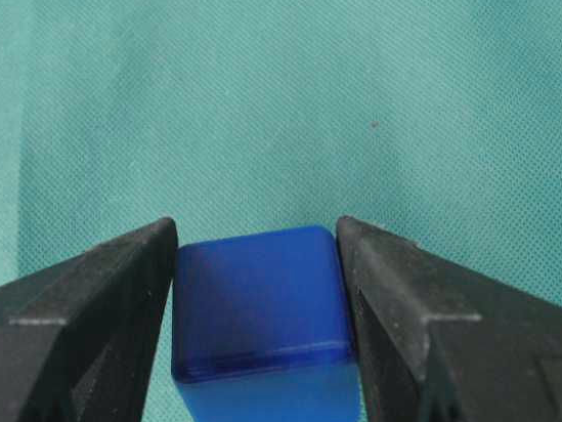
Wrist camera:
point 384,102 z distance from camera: 22.5 cm.
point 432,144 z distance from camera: 22.1 cm.
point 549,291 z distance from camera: 20.8 cm.
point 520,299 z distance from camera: 9.8 cm.
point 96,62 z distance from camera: 23.4 cm.
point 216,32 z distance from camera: 23.4 cm.
